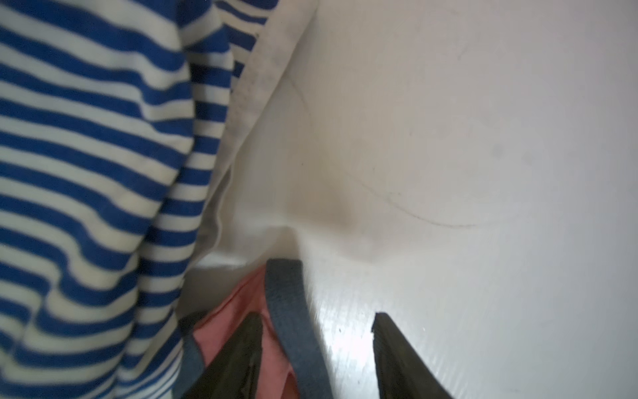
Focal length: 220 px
Question: Compared to pixel [330, 56], how much farther from the lens is pixel [389, 273]?
Answer: 2.2 cm

Question: Compared to the dark trim strap at [290, 311], how much farther from the lens is pixel [450, 369]?
Answer: 3.0 cm

Question: Compared to pixel [407, 347], how much farther from the lens is pixel [523, 152]?
Answer: 3.8 cm

Question: Tell me the distance from the viewpoint to pixel [287, 181].
Answer: 11.0 cm

